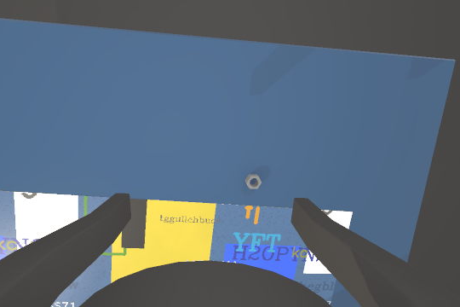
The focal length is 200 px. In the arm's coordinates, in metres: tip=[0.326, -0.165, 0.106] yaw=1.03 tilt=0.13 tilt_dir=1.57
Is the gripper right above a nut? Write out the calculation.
Nut: at (255, 184)
Going straight down, the gripper lands at: (204, 176)
Offset right in the picture ~ 0.050 m
Offset up in the picture ~ -0.007 m
Picture right, in the arm's axes = (cos(yaw), sin(yaw)) = (cos(1.03), sin(1.03)) = (0.515, 0.857)
Picture up, in the arm's axes = (-sin(yaw), cos(yaw)) = (-0.857, 0.515)
Move = offset right * picture right + offset up * picture up = 0.050 * (0.515, 0.857) + (-0.007) * (-0.857, 0.515) = (0.032, 0.039) m
New position = tip + move = (0.326, -0.165) + (0.032, 0.039) = (0.358, -0.126) m
Length of the move = sqrt(0.032**2 + 0.039**2) = 0.050 m
Lined up (within 0.02 m)? 0.050 >= 0.02, so no
